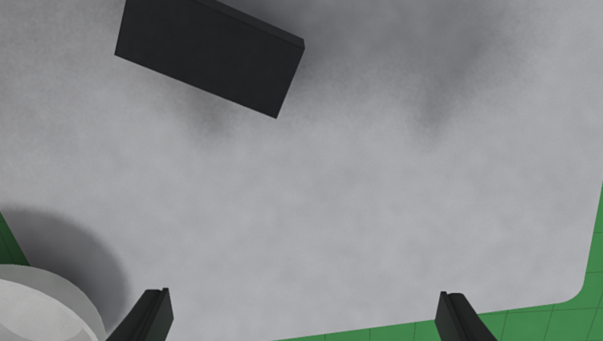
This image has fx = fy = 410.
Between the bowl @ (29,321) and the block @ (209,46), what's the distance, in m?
0.199
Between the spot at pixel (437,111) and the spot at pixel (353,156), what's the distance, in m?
0.044
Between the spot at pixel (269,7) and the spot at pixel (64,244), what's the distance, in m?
0.162
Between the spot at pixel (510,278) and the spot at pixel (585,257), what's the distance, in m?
0.043
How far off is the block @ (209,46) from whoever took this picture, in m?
0.148
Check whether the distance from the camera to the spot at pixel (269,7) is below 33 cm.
yes
